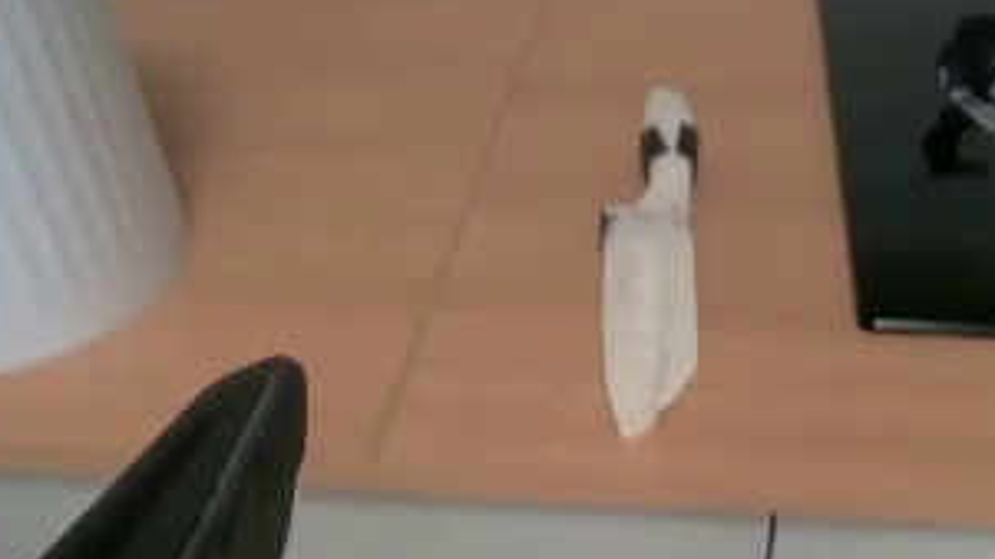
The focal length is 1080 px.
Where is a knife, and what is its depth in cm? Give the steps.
Pixel: (646, 292)
Opposite edges: (602, 263), (695, 265)
Span in the image = √((695 - 602)² + (265 - 263)²) = 93 px
Actual span ≈ 4.2 cm
Distance = focal length × actual span / span in the image = 1080 × 4.2 / 93 = 48.8 cm
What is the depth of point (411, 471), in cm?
40.8
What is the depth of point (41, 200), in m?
0.414
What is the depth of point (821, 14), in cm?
71.4
